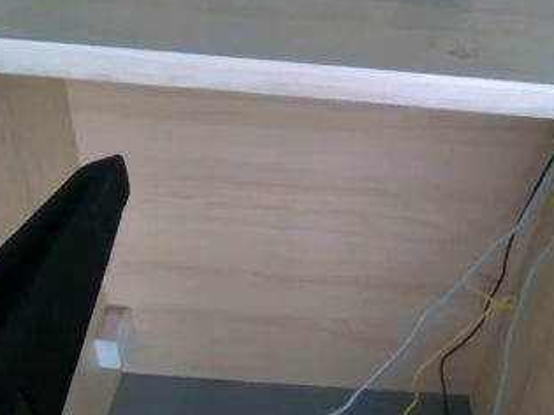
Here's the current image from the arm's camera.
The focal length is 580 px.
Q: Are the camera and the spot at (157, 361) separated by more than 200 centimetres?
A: nope
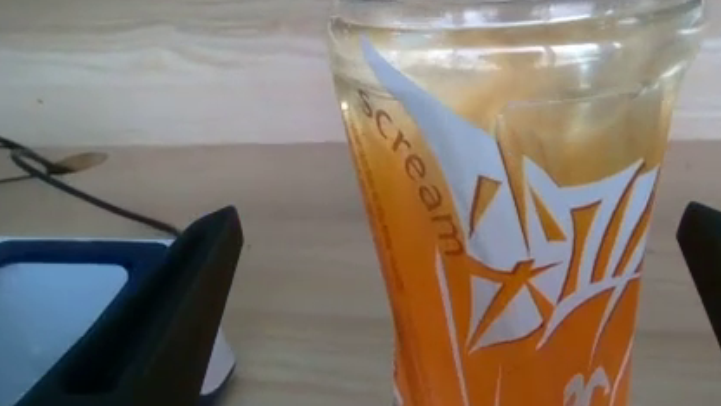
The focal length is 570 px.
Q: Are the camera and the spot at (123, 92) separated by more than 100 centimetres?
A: nope
